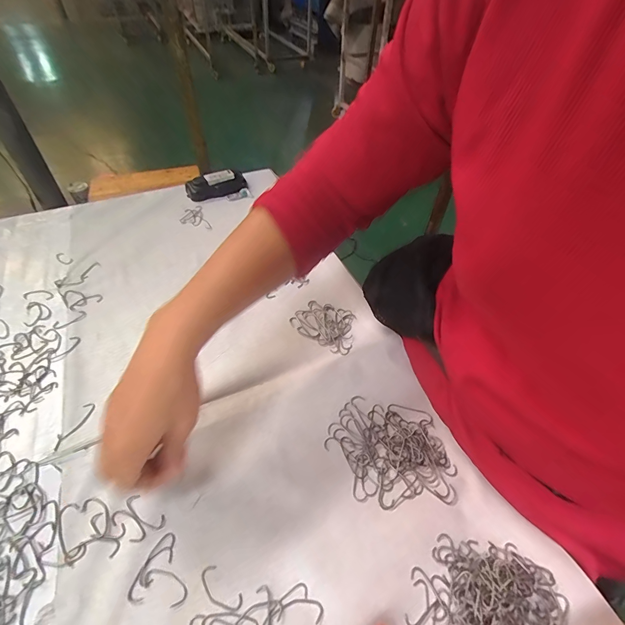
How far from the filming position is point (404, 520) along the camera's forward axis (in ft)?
0.97

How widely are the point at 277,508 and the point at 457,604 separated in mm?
153

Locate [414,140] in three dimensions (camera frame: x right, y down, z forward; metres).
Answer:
(0.070, -0.118, 0.237)

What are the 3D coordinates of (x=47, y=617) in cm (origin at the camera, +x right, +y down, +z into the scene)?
(-19.3, 22.3, 25.1)

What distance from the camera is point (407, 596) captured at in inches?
10.40

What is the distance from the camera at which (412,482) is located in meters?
0.32

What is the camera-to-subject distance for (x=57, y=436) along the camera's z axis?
13.20 inches

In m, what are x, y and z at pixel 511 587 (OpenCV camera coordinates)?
(0.150, 0.206, 0.259)

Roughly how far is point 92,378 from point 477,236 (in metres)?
0.40

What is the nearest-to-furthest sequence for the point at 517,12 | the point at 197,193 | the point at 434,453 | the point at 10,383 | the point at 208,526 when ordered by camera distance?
the point at 517,12, the point at 208,526, the point at 434,453, the point at 10,383, the point at 197,193

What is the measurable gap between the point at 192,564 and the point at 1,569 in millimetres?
147

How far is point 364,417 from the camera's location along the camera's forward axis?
0.36m

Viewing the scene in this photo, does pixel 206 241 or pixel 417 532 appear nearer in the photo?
pixel 417 532

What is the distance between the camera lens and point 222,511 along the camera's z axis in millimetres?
297

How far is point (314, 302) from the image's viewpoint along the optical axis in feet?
1.53

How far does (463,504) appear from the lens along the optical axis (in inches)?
12.08

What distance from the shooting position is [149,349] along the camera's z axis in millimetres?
247

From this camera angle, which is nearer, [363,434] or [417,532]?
[417,532]

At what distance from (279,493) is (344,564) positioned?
0.08m

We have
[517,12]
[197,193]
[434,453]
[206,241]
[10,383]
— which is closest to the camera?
[517,12]

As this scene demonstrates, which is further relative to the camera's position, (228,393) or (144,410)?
(228,393)

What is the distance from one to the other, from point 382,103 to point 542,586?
1.246 feet

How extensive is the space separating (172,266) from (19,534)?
13.71 inches
